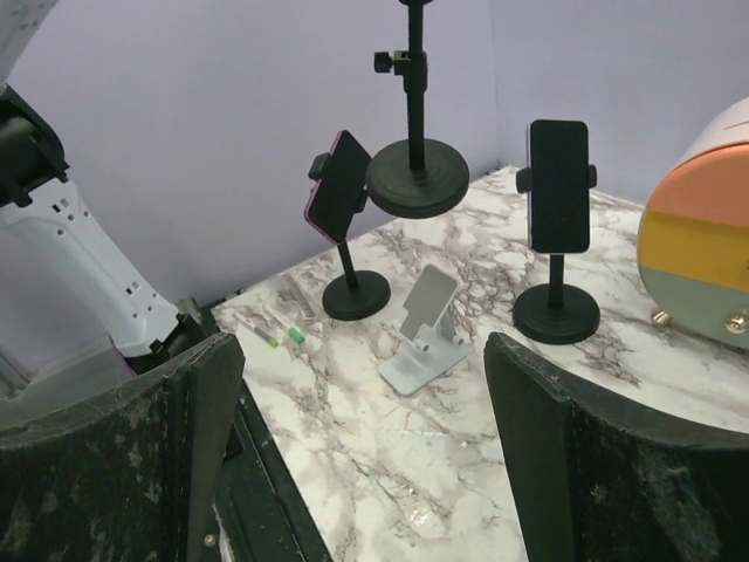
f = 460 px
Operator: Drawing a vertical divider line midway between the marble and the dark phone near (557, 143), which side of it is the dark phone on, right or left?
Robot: Right
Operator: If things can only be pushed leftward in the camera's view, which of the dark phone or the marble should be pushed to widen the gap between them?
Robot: The marble
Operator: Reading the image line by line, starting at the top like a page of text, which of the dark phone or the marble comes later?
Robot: The marble
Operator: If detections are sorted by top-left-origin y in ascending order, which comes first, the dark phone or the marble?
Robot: The dark phone
